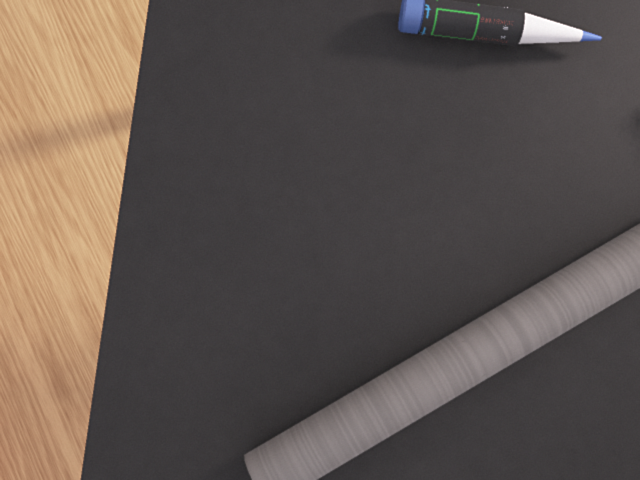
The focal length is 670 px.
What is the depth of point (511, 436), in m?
0.310
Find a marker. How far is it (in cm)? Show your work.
Pixel: (483, 23)
Edge pixels: (400, 13), (600, 38)
Apparent size = sqrt((600 - 400)^2 + (38 - 13)^2) = 202 px
Physical size: about 9.7 cm
Depth = focal length * physical size / apparent size = 670 * 9.7 / 202 = 32.2 cm
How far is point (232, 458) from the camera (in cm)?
30.4
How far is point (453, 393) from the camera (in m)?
0.288
